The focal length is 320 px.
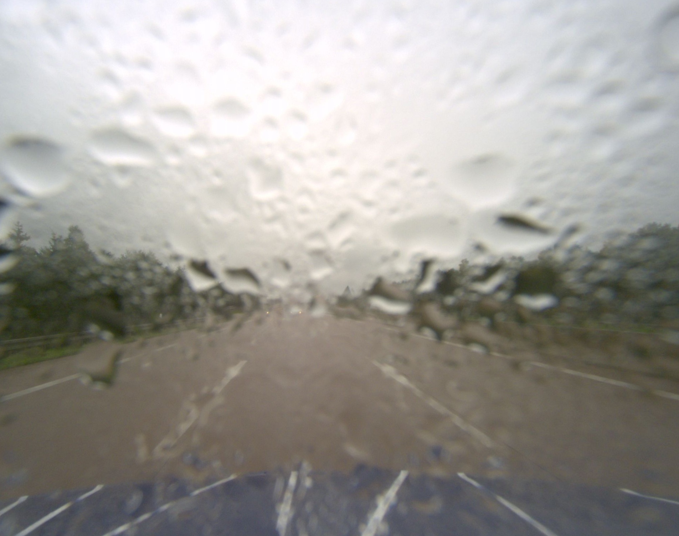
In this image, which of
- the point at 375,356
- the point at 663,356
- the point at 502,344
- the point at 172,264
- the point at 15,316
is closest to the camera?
the point at 663,356

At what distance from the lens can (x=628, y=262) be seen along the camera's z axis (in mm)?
61737

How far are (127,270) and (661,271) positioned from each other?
77393mm

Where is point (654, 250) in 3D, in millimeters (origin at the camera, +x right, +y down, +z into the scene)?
(48010, -2083, 58868)

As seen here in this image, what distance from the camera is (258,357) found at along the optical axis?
10113 mm

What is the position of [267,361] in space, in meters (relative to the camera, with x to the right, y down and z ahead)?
(-2.24, 2.85, 9.37)

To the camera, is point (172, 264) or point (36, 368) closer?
point (36, 368)

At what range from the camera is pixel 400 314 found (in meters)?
22.5

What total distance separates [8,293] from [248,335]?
24.4 metres

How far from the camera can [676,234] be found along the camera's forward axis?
188 ft

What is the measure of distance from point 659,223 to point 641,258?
26.5 ft

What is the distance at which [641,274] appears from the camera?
195 ft

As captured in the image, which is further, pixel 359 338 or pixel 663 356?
pixel 359 338

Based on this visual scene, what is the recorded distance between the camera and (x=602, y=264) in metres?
70.6

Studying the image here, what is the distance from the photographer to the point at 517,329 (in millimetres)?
10706

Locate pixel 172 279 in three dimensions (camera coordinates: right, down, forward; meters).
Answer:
(-32.43, 2.09, 58.68)

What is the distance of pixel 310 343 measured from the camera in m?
13.7

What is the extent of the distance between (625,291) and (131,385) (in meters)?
74.7

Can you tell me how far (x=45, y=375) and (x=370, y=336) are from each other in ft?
43.4

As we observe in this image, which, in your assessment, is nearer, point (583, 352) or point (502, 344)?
point (583, 352)

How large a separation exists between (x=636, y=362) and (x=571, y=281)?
76777mm

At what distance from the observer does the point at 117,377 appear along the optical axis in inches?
282

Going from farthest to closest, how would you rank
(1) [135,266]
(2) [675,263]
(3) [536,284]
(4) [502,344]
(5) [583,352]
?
(3) [536,284] → (2) [675,263] → (1) [135,266] → (4) [502,344] → (5) [583,352]
